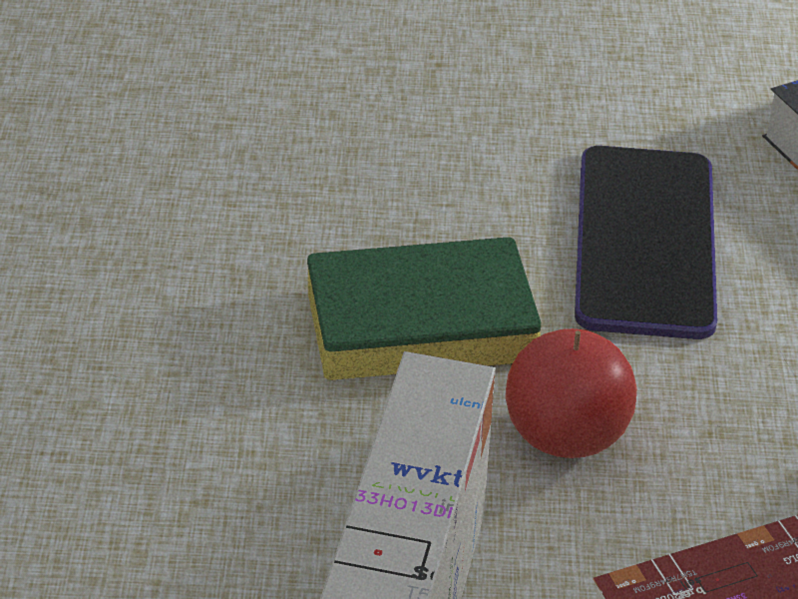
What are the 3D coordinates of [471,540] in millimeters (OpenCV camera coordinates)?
(32, 106, 912)

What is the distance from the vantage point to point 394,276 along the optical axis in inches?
40.79

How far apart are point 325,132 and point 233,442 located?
0.250 m

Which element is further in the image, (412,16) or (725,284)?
(412,16)

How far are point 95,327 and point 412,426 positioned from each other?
244 millimetres

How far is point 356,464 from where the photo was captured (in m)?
0.973

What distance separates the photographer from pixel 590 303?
1.051 meters

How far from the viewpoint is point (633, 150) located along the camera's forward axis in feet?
3.771

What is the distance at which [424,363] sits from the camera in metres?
0.887

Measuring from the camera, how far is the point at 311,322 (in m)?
1.046

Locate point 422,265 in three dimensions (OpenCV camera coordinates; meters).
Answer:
(0.012, -0.017, 1.043)

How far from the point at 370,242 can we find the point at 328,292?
3.06 inches

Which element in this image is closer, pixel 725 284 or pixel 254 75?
pixel 725 284

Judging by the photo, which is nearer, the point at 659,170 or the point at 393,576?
the point at 393,576

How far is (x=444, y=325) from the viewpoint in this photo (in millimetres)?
1009

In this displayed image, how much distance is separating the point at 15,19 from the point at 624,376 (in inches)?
19.18

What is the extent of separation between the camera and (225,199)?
1.120 metres

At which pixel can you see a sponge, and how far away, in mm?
(420, 305), 1020 mm
